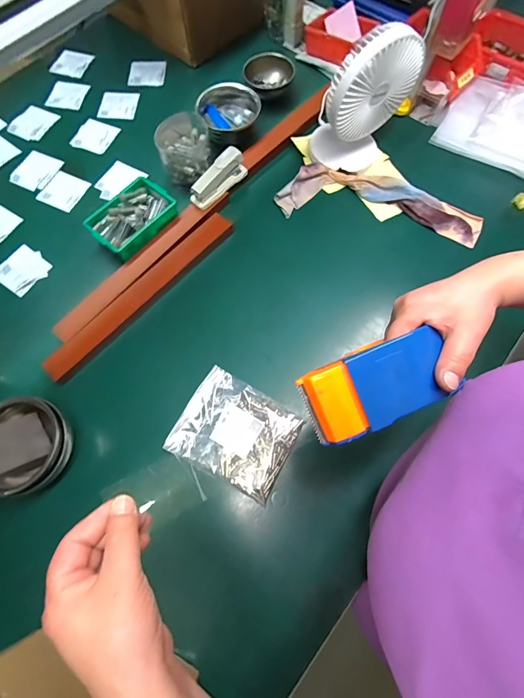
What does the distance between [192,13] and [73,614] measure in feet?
3.44

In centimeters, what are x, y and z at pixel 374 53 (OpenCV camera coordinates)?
(16.3, -42.7, 50.5)

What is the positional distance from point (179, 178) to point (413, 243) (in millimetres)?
470

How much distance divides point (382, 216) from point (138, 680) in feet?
2.33

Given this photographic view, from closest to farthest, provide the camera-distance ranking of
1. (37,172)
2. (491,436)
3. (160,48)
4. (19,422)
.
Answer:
(491,436) → (19,422) → (37,172) → (160,48)

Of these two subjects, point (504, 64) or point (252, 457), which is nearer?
point (252, 457)

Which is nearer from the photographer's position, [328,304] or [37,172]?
[328,304]

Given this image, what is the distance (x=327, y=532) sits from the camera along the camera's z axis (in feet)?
1.60

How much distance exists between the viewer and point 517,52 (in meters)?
0.77

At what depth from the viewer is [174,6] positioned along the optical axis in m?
0.72

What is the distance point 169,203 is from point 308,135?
1.121ft

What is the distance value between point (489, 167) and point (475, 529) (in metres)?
0.75

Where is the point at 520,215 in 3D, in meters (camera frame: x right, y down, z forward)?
(0.488, -0.251, 0.659)

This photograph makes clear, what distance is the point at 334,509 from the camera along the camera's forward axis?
0.49 meters

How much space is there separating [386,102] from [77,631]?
30.95 inches

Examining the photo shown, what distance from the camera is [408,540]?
9.23 inches

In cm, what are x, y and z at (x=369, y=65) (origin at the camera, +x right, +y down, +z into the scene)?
(15.9, -42.0, 51.7)

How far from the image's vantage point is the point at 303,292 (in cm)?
65.6

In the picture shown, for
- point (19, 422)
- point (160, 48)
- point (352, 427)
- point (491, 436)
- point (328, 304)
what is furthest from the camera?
point (160, 48)

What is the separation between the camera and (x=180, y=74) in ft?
2.73

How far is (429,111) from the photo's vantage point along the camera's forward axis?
0.75 metres

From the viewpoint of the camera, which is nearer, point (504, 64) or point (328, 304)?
point (328, 304)

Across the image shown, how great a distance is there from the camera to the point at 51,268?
643 millimetres
